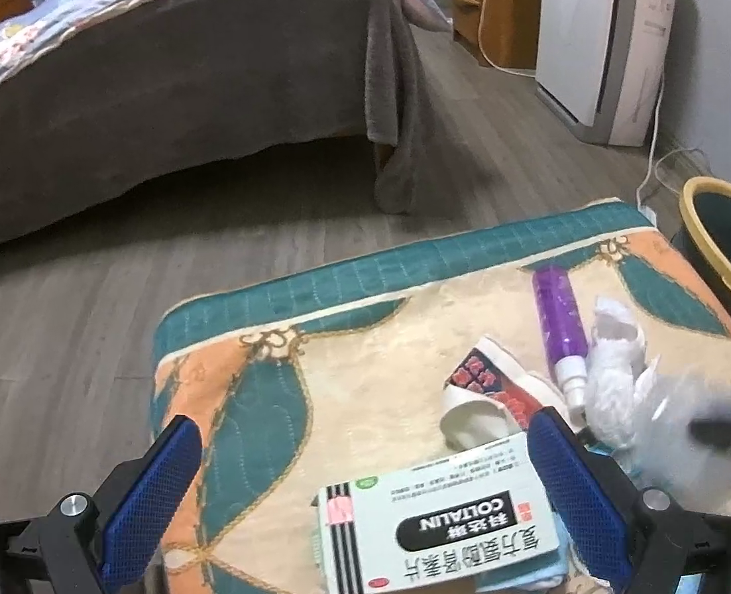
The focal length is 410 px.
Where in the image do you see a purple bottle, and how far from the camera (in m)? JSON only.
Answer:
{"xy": [559, 323], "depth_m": 0.278}

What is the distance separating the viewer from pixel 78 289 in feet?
2.366

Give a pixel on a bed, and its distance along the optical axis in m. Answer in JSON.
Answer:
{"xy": [134, 64], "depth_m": 0.578}

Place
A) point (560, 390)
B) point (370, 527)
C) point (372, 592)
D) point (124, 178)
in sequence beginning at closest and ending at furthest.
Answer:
point (372, 592) < point (370, 527) < point (560, 390) < point (124, 178)

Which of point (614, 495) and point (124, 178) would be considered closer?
point (614, 495)

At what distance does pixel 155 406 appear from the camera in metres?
0.290

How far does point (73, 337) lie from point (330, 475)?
66.2 cm

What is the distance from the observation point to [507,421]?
0.228 m

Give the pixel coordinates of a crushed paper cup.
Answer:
(489,396)

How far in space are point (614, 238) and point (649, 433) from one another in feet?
0.797

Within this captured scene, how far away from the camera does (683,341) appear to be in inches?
10.88

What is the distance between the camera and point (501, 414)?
0.230 metres

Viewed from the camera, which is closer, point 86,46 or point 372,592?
point 372,592

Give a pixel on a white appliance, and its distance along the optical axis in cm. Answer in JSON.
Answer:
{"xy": [605, 38], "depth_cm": 73.1}

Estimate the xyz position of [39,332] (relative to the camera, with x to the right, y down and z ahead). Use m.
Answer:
(-0.682, 0.071, 0.651)

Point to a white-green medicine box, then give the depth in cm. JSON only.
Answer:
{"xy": [433, 522], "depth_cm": 19.2}

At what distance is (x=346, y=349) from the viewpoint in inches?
12.13

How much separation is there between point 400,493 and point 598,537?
159 millimetres

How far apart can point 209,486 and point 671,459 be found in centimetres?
28.4

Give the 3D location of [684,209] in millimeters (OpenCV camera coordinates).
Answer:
(357, -99, 347)

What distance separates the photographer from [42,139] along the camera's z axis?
0.633 m

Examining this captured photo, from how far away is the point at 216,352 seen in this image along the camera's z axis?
1.002 ft
